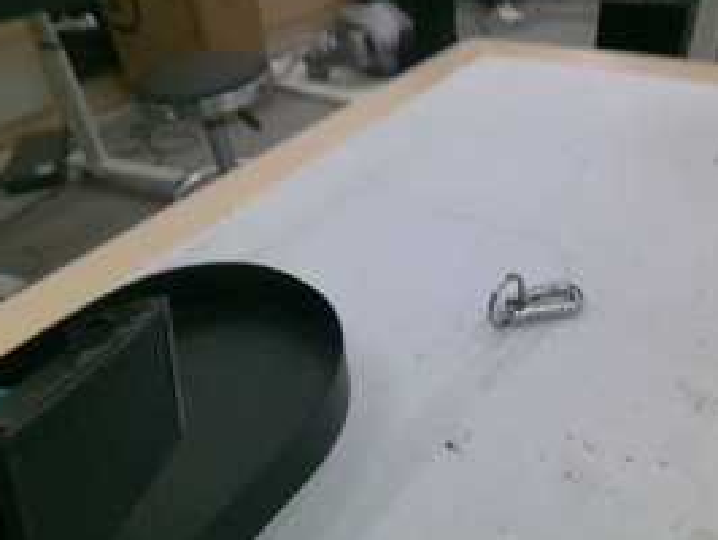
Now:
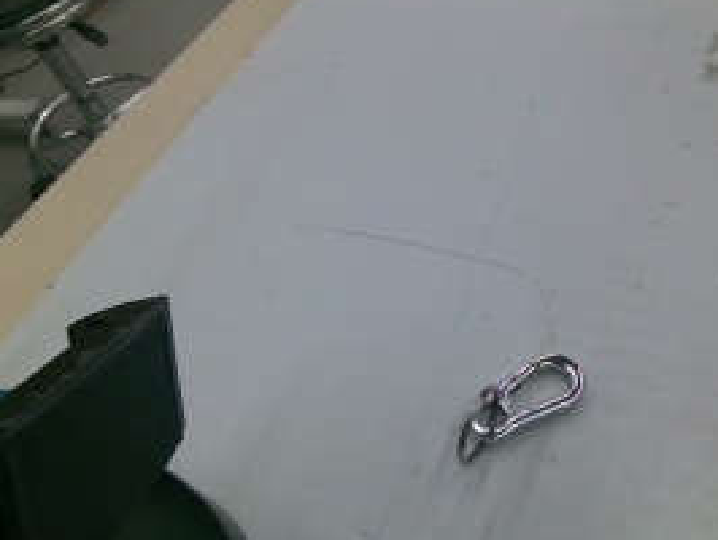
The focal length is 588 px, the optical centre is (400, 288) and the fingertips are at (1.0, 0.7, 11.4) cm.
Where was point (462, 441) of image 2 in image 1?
[493, 318]
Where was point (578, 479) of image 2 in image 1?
[568, 349]
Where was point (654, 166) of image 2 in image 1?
[664, 203]
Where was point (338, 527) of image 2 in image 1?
[400, 350]
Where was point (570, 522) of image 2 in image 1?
[557, 368]
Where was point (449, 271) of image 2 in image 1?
[504, 237]
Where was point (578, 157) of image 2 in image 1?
[611, 192]
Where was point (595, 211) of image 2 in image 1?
[615, 221]
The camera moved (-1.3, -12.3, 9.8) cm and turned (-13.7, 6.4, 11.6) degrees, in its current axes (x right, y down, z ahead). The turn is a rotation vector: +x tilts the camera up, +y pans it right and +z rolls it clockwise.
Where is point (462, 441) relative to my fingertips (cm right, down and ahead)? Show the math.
In image 1: (493, 318)
Lens distortion: small
With the camera's turn undone = (493, 318) rotated by (13.7, -6.4, -11.6) degrees = (418, 164)
Disparity in y = 164 - 441 = -277 px
Pixels from centre = 164 - 288 = -124 px
Depth = (focal length * move down - pixels from centre * move ahead) / disparity = (588 * (-12.3) - (-124) * 9.8) / (-277) = (-7232.4 - (-1215.2)) / (-277) = -6017.2 / (-277) = 21.7 cm
Right of the camera = (x - centre x) * depth / focal length = (462 - 400) * 21.7 / 588 = 2.3 cm
Down from the camera = (y - centre y) * depth / focal length = (441 - 288) * 21.7 / 588 = 5.6 cm
From the fingertips = (right, down, depth) - fingertips = (2.3, 5.6, 21.7) - (1.0, 0.7, 11.4) = (1.3, 4.9, 10.3) cm
Between the fingers? no
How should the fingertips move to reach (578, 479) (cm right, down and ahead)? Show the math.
In image 1: (568, 349)
Lens distortion: small
With the camera's turn undone = (568, 349) rotated by (13.7, -6.4, -11.6) degrees = (495, 181)
Disparity in y = 181 - 479 = -298 px
Pixels from centre = 181 - 288 = -107 px
Depth = (focal length * move down - pixels from centre * move ahead) / disparity = (588 * (-12.3) - (-107) * 9.8) / (-298) = (-7232.4 - (-1048.6)) / (-298) = -6183.8 / (-298) = 20.8 cm
Right of the camera = (x - centre x) * depth / focal length = (578 - 400) * 20.8 / 588 = 6.3 cm
Down from the camera = (y - centre y) * depth / focal length = (479 - 288) * 20.8 / 588 = 6.8 cm
From the fingertips = (right, down, depth) - fingertips = (6.3, 6.8, 20.8) - (1.0, 0.7, 11.4) = (5.3, 6.1, 9.4) cm
Between the fingers? no
